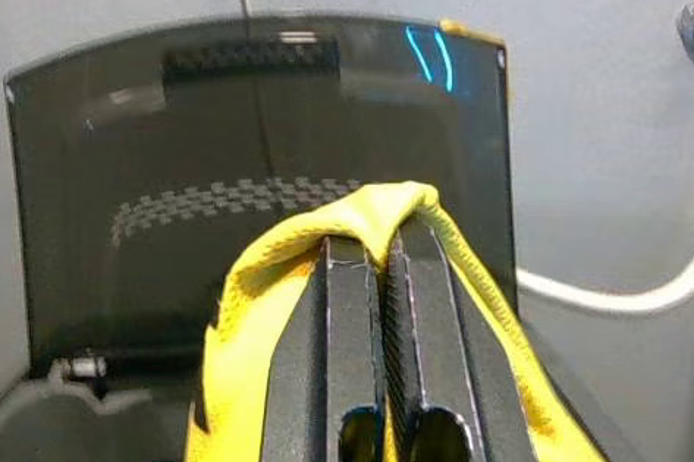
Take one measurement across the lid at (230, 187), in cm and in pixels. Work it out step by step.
Physical size ~ 41.1 cm
Endpoints: (19, 207), (507, 161)
Size in pixels = sqrt((507 - 19)**2 + (207 - 161)**2) = 490 px
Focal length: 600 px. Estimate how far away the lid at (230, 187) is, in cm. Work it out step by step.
Depth = focal length * physical size / size in pixels = 600 * 41.1 / 490 = 50.3 cm
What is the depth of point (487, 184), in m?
0.478
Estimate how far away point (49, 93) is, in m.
0.511
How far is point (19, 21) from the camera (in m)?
0.671
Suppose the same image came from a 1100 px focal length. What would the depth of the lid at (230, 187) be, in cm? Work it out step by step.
Depth = focal length * physical size / size in pixels = 1100 * 41.1 / 490 = 92.3 cm
